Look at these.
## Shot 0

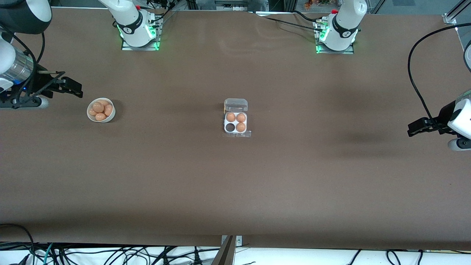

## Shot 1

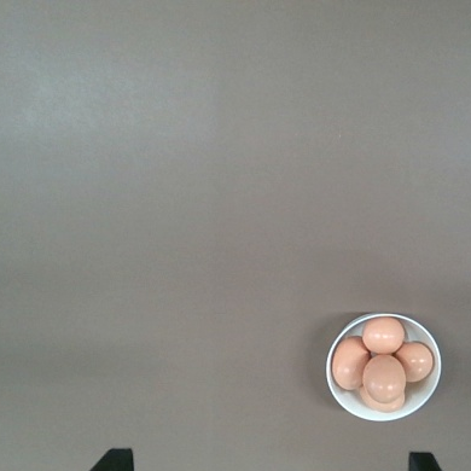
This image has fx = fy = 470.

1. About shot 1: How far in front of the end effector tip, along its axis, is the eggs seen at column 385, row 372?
28.2 cm in the pointing direction.
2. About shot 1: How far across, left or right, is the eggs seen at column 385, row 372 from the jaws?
9.0 cm to the right, more or less.
